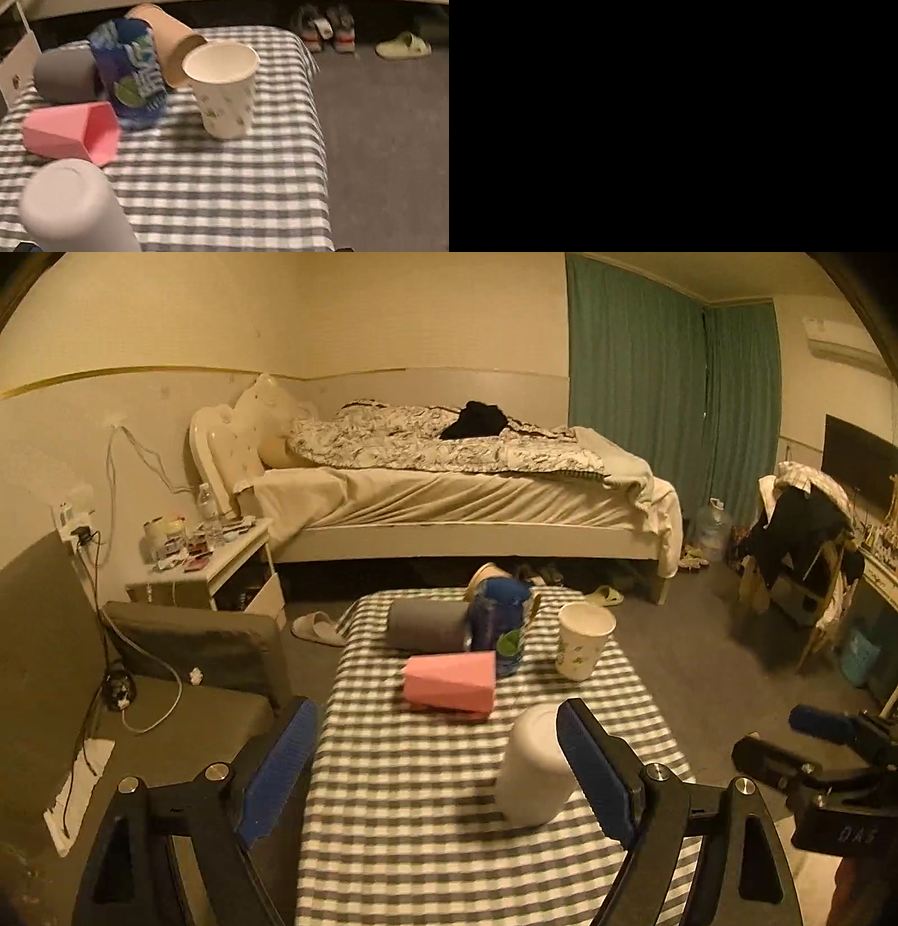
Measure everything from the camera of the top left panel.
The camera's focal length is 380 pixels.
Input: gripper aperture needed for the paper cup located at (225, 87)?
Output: 5.9 centimeters
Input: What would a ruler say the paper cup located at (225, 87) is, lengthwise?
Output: 10.1 centimeters
